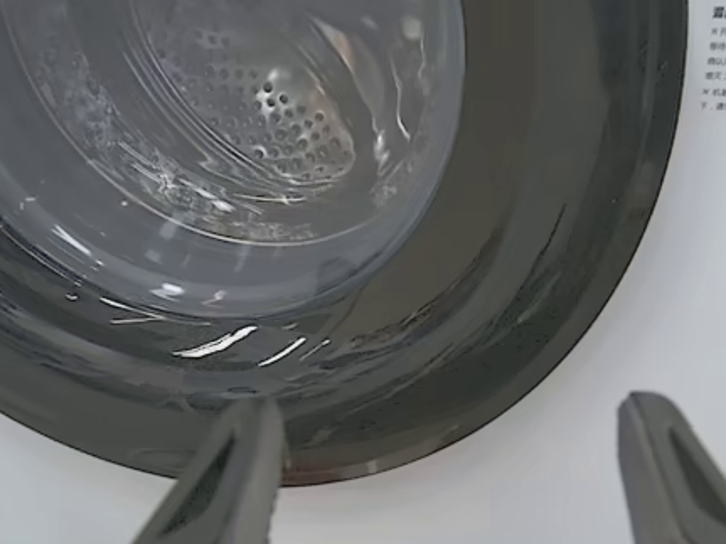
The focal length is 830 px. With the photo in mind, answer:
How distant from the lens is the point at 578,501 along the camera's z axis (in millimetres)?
501

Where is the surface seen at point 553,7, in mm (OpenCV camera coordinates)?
(81, -112, 347)

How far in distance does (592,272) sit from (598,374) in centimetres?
8.8

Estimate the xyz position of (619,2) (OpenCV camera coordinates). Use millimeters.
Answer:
(105, -110, 333)

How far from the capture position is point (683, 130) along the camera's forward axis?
0.389 metres

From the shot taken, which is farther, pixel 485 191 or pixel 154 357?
pixel 154 357

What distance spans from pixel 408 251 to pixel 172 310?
153 millimetres

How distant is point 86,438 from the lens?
1.715 feet

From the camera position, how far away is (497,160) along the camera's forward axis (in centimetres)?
39.1

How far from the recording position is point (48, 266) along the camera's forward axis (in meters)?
0.504

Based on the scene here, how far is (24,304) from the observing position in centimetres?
50.4

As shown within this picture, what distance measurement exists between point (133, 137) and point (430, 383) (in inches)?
8.89

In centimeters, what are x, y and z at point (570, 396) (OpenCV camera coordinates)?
(11.8, 7.1, 46.4)

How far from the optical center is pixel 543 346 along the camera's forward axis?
0.417 m

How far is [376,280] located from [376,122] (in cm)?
8.5

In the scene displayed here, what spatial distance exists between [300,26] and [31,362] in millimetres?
254

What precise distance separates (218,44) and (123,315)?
0.545ft

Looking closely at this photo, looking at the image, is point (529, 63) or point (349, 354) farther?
point (349, 354)

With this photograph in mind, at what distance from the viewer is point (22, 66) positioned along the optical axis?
19.22 inches

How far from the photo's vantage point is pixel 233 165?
49.8 cm
